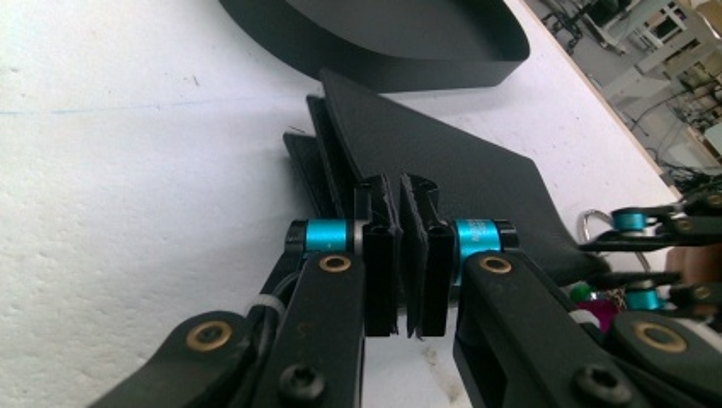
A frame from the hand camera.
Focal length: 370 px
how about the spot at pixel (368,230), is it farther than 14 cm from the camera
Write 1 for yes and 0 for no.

0

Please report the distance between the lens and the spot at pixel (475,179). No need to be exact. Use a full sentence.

The spot at pixel (475,179) sits 21 cm from the camera.

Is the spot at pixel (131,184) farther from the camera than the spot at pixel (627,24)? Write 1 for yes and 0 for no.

0

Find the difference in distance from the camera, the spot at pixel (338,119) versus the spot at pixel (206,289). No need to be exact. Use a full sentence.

Compared with the spot at pixel (206,289), the spot at pixel (338,119) is farther from the lens by 4 cm.

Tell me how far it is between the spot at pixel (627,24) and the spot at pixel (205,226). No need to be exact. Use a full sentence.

The direct distance between the spot at pixel (627,24) and the spot at pixel (205,226) works out to 451 cm.

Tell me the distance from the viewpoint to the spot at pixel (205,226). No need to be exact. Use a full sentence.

The range from the camera to the spot at pixel (205,226) is 14 cm.

